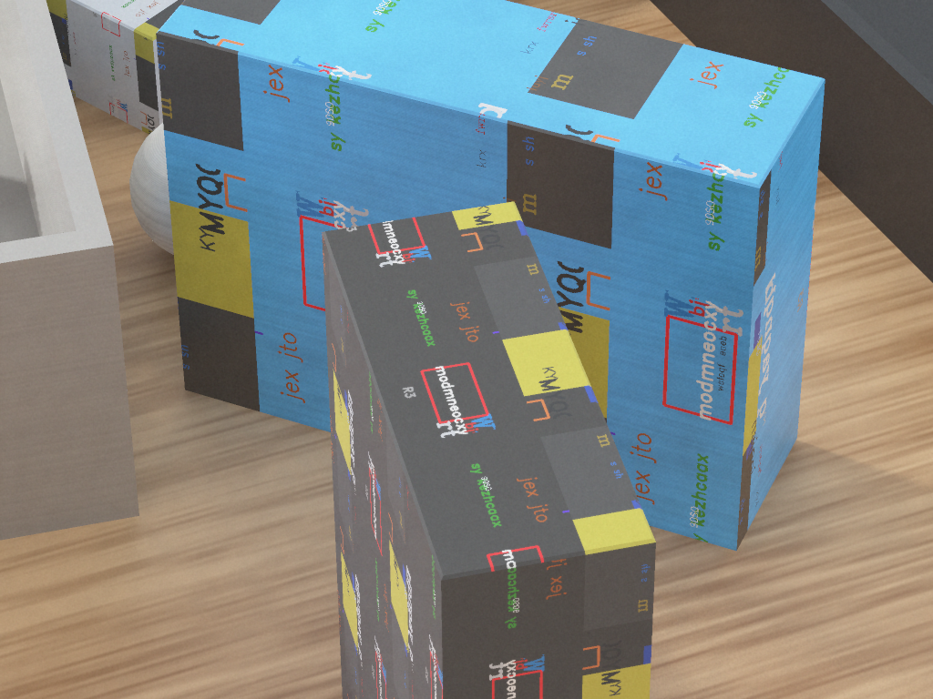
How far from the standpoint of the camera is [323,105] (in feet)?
3.60

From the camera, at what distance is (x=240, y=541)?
1.15m

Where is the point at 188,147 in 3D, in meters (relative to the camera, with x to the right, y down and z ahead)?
(-0.093, -0.068, 1.136)

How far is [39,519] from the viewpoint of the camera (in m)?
1.15

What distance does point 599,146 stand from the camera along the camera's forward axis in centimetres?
106.2

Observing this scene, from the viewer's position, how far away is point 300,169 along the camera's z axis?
1.12 meters

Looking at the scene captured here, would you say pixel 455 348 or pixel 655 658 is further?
pixel 655 658

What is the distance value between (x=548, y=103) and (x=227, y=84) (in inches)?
4.32

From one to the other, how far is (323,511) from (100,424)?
0.09 meters

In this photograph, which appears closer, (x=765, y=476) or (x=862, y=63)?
(x=765, y=476)

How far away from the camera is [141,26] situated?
4.258 feet

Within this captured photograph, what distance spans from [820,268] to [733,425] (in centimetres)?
16.6

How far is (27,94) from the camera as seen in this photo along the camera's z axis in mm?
1208

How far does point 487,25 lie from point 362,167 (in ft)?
0.20

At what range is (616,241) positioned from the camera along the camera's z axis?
3.553 ft

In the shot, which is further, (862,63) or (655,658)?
(862,63)

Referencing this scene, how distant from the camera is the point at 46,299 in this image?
43.02 inches

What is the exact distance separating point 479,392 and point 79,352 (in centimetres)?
24.2

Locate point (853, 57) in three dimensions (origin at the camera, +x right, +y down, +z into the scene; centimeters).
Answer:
(14.3, -10.8, 125.5)

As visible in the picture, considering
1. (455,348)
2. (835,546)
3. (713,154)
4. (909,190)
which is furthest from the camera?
(909,190)

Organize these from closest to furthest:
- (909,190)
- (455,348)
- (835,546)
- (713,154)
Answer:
(455,348), (713,154), (835,546), (909,190)

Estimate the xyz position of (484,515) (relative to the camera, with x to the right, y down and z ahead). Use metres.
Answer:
(0.005, 0.043, 0.870)

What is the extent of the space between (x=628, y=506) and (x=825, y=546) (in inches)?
11.42
